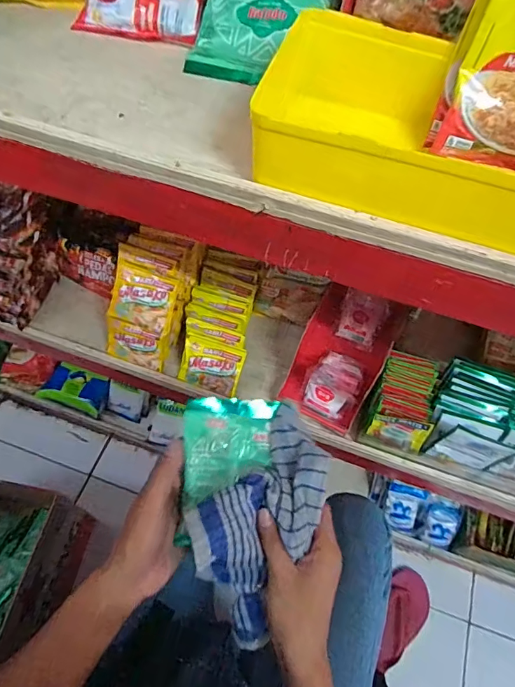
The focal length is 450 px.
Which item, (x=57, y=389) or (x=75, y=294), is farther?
(x=57, y=389)

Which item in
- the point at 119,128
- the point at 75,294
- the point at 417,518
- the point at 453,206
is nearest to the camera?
the point at 453,206

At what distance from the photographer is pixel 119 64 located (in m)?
0.378

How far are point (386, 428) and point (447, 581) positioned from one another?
0.641m

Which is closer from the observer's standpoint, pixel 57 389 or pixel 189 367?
pixel 189 367

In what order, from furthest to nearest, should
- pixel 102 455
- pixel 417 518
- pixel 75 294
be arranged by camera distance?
pixel 102 455 > pixel 417 518 > pixel 75 294

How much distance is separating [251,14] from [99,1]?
138mm

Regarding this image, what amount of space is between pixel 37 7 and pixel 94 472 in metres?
0.911

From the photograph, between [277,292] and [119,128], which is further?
[277,292]

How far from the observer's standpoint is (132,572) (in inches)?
15.84

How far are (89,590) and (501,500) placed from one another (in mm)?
546

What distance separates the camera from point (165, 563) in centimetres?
42.5

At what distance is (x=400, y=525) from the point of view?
0.942 m

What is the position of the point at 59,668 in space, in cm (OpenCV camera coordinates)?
(-16.7, 27.3, 37.8)

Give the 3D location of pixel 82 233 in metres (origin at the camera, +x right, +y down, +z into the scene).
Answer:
(-0.263, -0.166, 0.674)

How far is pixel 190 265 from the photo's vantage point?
0.640m

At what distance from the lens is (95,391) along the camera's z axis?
1.026 metres

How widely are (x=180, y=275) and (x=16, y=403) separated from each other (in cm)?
72.1

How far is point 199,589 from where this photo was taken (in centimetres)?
52.1

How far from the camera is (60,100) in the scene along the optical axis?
35.1 centimetres

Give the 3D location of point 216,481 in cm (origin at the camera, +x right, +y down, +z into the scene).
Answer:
(-4.1, 13.7, 44.8)

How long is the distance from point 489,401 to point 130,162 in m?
0.502

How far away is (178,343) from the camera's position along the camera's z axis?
0.684 metres
